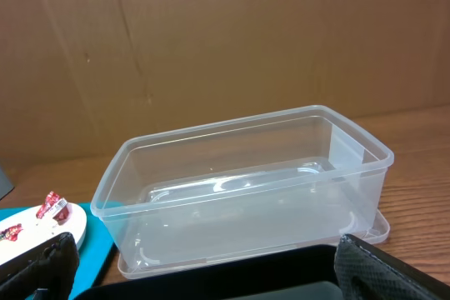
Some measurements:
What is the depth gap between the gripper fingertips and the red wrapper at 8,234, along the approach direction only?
0.231 m
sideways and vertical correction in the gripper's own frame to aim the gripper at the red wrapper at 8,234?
Left by 0.289 m / down by 0.206 m
